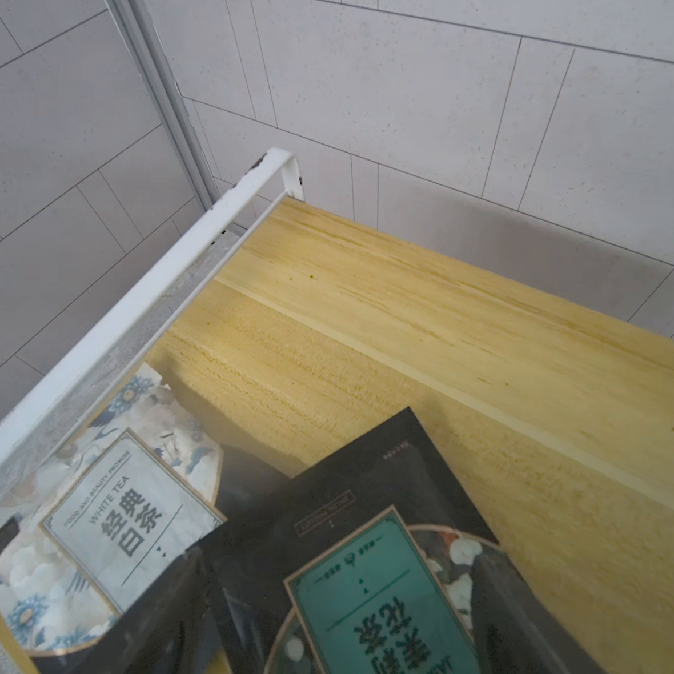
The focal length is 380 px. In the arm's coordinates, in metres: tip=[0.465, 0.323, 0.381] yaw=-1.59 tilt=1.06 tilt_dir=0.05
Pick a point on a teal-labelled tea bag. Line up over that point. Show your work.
Teal-labelled tea bag: at (373, 594)
Where the gripper would land: (341, 577)
Error right in the picture ≈ 0.008 m
Error up in the picture ≈ -0.004 m
Picture right, in the arm's axes = (cos(yaw), sin(yaw)) = (cos(-1.59), sin(-1.59)) = (-0.019, -1.000)
Picture up, in the arm's axes = (-sin(yaw), cos(yaw)) = (1.000, -0.019)
Move = error right × picture right + error up × picture up = 0.008 × (-0.019, -1.000) + (-0.004) × (1.000, -0.019) = (-0.004, -0.008) m
Target = tip + move = (0.465, 0.323) + (-0.004, -0.008) = (0.461, 0.315) m
Length of the move = √((-0.004)² + (-0.008)²) = 0.009 m
Lined up to begin with (within 0.02 m)? 0.009 < 0.02, so yes
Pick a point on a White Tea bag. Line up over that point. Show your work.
White Tea bag: at (123, 521)
Where the gripper would land: (341, 577)
Error right in the picture ≈ -0.070 m
Error up in the picture ≈ 0.015 m
Picture right, in the arm's axes = (cos(yaw), sin(yaw)) = (cos(-1.59), sin(-1.59)) = (-0.019, -1.000)
Picture up, in the arm's axes = (-sin(yaw), cos(yaw)) = (1.000, -0.019)
Move = error right × picture right + error up × picture up = -0.070 × (-0.019, -1.000) + 0.015 × (1.000, -0.019) = (0.016, 0.070) m
Target = tip + move = (0.465, 0.323) + (0.016, 0.070) = (0.481, 0.393) m
Length of the move = √(0.016² + 0.070²) = 0.072 m
Lined up to begin with (within 0.02 m)? 0.072 ≥ 0.02, so no
